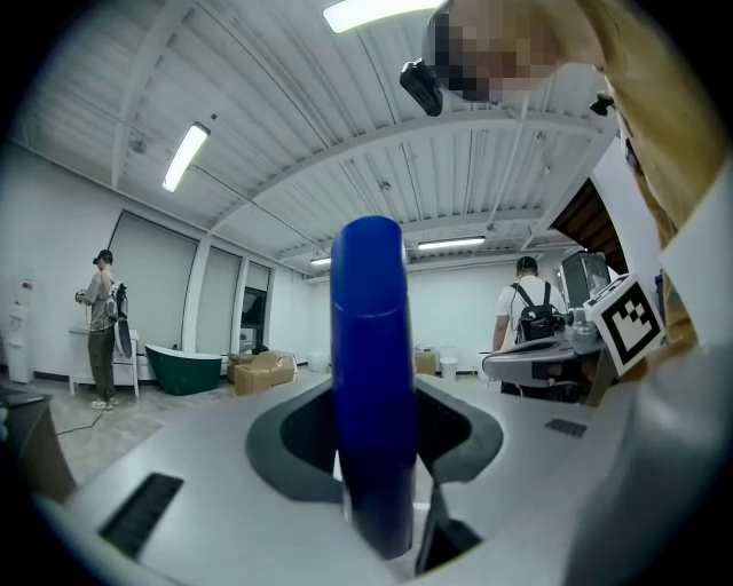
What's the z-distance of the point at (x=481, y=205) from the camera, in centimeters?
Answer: The point at (x=481, y=205) sits about 225 centimeters away.
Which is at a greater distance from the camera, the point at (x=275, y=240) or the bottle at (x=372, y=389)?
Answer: The point at (x=275, y=240) is deeper.
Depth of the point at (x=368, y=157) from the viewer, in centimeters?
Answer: Roughly 162 centimeters.
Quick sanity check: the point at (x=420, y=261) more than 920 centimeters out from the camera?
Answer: No.
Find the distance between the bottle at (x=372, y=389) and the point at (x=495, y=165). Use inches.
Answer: The distance is about 103 inches.
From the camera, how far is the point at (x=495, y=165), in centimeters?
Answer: That's 152 centimeters.
